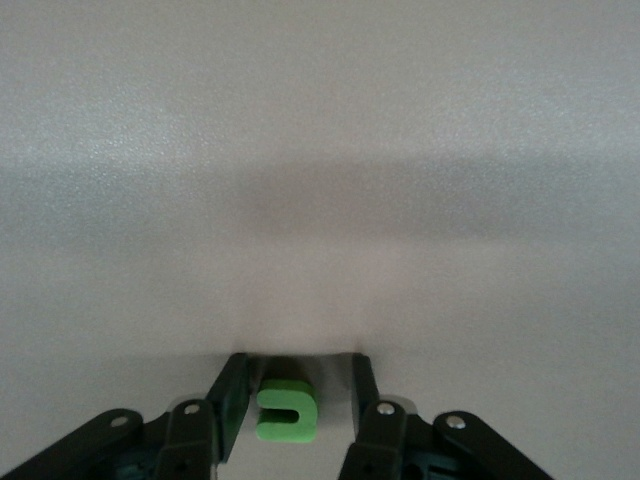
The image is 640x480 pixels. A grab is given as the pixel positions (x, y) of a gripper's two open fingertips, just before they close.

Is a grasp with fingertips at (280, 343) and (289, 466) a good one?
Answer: Yes

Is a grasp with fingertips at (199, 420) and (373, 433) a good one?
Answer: Yes

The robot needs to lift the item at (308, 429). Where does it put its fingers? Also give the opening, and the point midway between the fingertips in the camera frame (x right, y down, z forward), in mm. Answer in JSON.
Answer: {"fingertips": [[231, 404], [343, 409]], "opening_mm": 45, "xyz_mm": [-14, 66, 156]}

